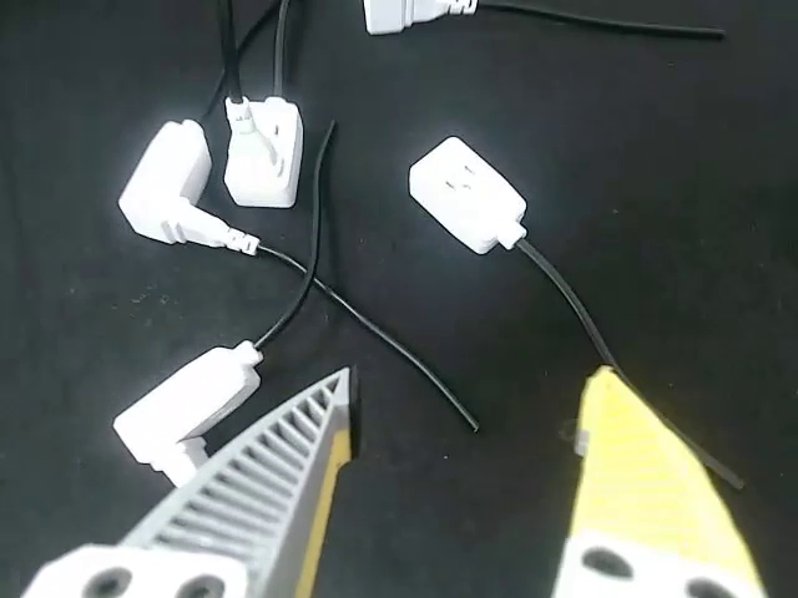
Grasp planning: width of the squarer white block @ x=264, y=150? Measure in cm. 3.4
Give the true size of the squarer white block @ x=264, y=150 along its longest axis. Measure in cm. 5.3
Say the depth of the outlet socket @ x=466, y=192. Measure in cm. 24.8
